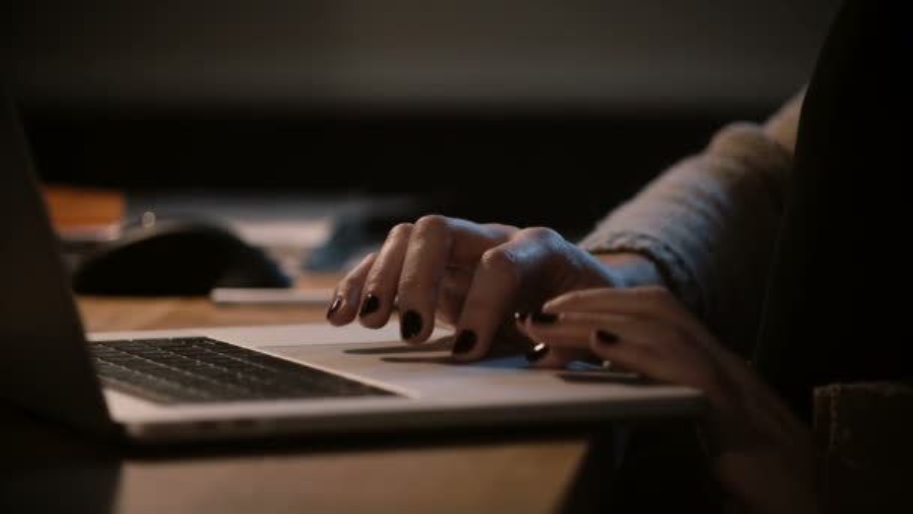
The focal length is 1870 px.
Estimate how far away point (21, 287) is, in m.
0.554
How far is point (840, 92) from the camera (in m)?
0.659
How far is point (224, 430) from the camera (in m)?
0.543
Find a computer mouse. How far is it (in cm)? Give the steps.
Position in the image: (174, 262)
Opposite edges: (74, 266), (277, 262)
Apparent span = sqrt((277 - 74)^2 + (266 - 262)^2) = 203 px
Real span ≈ 10.5 cm
Distance from the camera = focal length * real span / apparent span = 1870 * 10.5 / 203 = 96.7 cm
